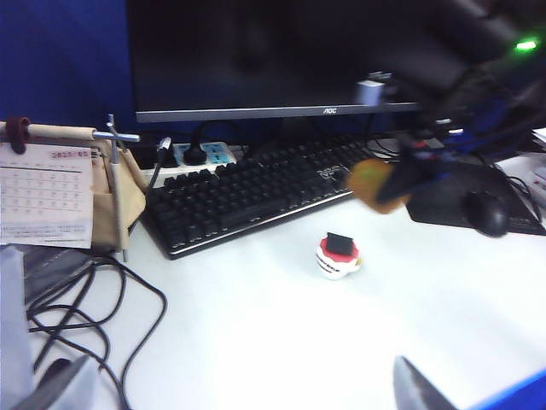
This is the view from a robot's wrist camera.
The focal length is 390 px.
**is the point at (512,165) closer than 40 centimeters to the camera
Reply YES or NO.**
NO

